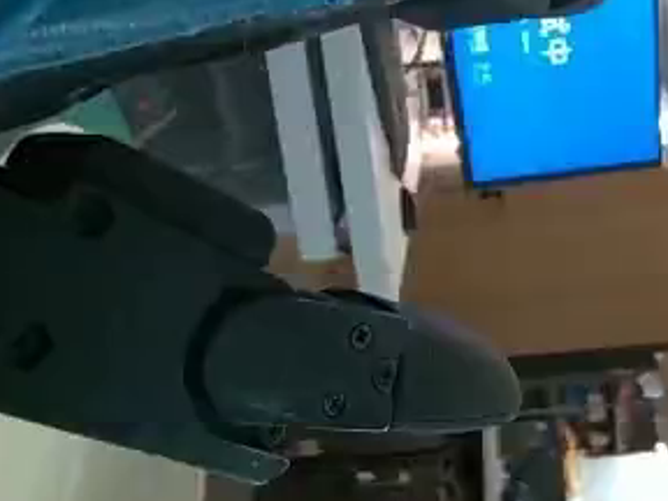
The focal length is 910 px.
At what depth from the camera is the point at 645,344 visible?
366.9 centimetres

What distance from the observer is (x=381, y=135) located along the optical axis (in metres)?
1.501

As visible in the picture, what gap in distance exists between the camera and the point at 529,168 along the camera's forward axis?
157.2cm

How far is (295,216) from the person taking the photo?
1.455 metres

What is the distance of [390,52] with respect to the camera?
152.2 centimetres

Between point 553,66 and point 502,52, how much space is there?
0.290 feet

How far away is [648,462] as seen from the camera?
3442 millimetres

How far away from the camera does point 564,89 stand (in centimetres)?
149.0

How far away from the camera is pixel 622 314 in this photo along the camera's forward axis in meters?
3.730

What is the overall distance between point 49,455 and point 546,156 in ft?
4.115

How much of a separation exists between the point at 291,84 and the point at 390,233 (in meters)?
0.303

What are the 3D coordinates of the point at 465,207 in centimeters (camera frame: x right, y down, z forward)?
(59.6, -19.4, 407.4)

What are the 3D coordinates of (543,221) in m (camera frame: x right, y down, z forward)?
(0.928, -0.127, 3.939)

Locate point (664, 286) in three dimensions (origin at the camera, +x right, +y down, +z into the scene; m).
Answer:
(1.389, 0.154, 3.701)

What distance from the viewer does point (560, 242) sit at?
389.5 centimetres
